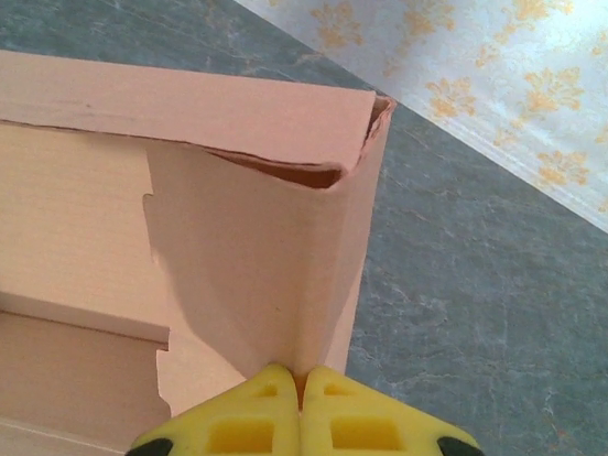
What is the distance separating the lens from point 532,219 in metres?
0.46

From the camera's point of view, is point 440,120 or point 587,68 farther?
point 440,120

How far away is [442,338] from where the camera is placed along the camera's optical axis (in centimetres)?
35.0

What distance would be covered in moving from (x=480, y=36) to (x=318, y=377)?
0.41 meters

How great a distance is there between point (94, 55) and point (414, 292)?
1.119 ft

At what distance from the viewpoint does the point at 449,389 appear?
33.0 centimetres

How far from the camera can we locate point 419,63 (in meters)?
0.44

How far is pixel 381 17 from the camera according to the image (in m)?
0.42

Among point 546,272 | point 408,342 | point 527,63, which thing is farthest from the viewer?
point 546,272

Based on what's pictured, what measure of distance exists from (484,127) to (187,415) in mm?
471

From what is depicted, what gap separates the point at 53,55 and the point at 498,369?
45.0cm

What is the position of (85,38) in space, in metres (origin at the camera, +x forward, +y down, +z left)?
(0.372, -0.166, 0.191)

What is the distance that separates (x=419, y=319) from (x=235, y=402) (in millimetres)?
300

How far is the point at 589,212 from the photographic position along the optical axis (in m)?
0.49

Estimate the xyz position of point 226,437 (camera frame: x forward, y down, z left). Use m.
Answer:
(0.071, 0.035, 0.013)

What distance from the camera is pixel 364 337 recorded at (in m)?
0.33

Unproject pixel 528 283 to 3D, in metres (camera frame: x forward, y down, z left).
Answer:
(0.415, 0.054, -0.217)

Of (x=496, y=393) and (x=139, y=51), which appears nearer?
(x=496, y=393)

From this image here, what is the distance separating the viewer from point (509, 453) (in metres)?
0.32

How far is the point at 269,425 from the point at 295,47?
0.46 meters

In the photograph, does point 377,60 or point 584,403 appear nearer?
point 584,403

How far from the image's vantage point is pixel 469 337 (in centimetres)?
36.1

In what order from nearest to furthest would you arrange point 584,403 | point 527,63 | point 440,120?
point 584,403 < point 527,63 < point 440,120
